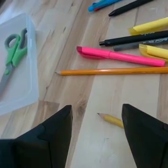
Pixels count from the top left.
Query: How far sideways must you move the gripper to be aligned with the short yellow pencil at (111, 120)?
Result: right 22 millimetres
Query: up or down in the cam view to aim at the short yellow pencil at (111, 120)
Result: down
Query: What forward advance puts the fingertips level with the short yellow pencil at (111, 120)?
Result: around 63 millimetres
